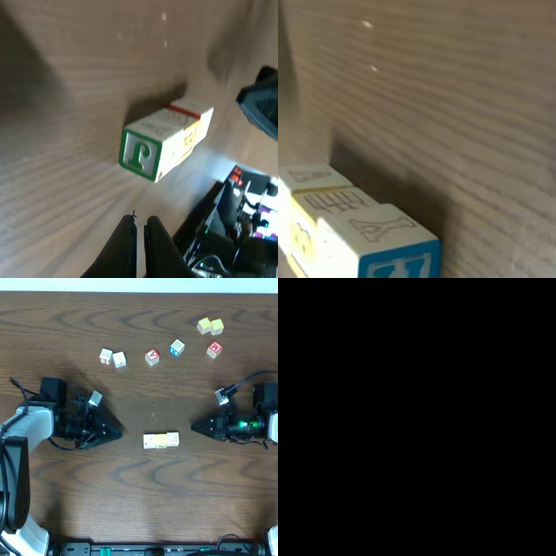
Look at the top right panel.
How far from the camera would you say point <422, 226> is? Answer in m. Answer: 0.151 m
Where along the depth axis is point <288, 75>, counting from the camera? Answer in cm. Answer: 26.3 cm
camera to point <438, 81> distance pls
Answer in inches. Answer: 5.7 in
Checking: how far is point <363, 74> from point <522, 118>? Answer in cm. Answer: 8.5 cm
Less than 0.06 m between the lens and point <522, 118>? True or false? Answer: False
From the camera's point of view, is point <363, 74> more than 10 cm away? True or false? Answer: True
